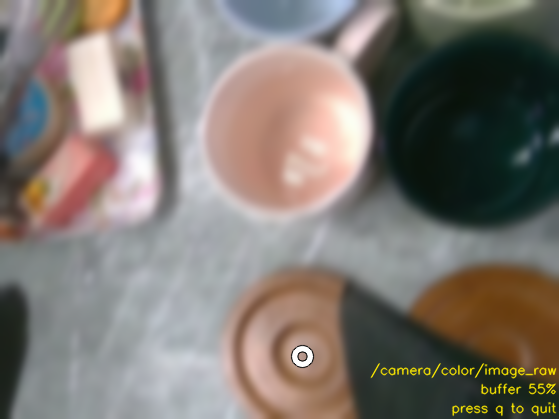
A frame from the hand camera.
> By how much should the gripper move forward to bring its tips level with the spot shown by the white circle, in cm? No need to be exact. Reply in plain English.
9 cm ahead.
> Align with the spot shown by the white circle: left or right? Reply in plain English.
Hmm, right.
